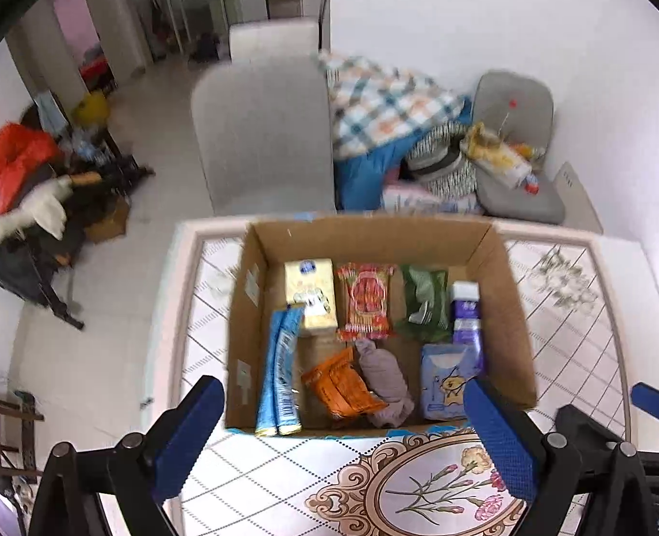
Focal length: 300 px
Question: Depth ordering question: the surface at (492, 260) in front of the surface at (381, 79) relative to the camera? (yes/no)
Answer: Yes.

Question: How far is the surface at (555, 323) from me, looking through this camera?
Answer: Approx. 38.7 cm.

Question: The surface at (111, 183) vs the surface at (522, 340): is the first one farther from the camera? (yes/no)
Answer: Yes.

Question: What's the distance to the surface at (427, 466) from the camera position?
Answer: Approx. 30.3 cm.

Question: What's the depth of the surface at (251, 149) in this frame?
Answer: Approx. 77.1 cm.

